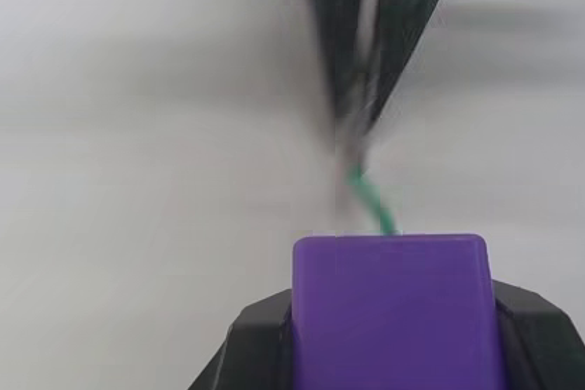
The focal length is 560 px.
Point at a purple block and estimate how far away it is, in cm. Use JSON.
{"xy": [399, 364], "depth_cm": 7.2}
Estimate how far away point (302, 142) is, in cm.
12.8
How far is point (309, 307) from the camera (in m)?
0.077
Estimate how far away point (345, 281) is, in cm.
7.8
